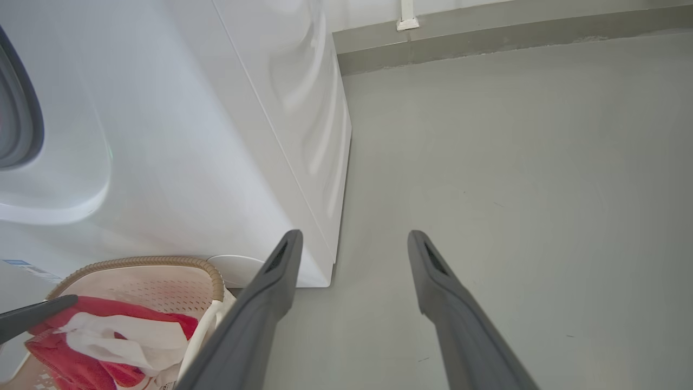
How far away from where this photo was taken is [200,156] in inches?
8.33

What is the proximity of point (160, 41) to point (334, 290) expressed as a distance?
36.2 centimetres

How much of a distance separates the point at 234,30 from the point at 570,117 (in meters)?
0.68

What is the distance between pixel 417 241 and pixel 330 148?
1.231 ft

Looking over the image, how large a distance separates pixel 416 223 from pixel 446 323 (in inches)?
16.19

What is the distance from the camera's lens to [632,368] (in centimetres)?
28.3

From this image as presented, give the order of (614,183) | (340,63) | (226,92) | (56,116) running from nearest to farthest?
1. (226,92)
2. (56,116)
3. (614,183)
4. (340,63)

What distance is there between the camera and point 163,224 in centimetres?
29.4

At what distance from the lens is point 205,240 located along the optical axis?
0.31 meters

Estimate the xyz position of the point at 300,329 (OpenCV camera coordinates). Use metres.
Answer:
(-0.068, 0.166, 0.396)

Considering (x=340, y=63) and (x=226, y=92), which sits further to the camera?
(x=340, y=63)

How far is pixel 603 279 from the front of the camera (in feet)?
1.14

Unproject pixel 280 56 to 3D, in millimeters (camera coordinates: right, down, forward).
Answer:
(-68, -167, 272)

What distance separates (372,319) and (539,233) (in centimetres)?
29.2

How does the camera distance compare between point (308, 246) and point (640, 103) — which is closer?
point (308, 246)

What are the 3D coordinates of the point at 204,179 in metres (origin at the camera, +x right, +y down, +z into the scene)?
(-0.124, -0.034, 0.233)

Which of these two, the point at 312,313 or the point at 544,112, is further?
the point at 544,112

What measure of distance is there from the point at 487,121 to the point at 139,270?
724 millimetres

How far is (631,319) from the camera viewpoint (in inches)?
12.30

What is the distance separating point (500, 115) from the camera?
609mm

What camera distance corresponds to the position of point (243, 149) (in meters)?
0.20

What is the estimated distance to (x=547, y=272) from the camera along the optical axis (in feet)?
1.22

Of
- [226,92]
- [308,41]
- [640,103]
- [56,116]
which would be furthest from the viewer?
[640,103]
